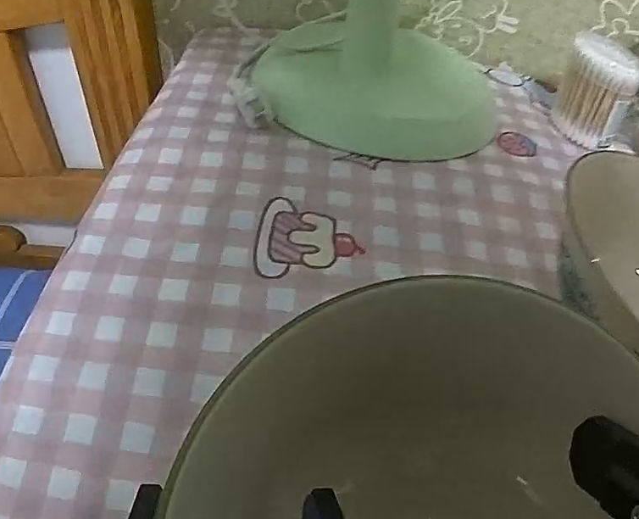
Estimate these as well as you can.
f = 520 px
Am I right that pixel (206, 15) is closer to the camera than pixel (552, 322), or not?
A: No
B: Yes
A: No

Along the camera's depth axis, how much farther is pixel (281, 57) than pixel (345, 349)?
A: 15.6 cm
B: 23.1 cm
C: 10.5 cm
B: 23.1 cm

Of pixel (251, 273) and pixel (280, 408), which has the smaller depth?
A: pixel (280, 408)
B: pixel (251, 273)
A: pixel (280, 408)

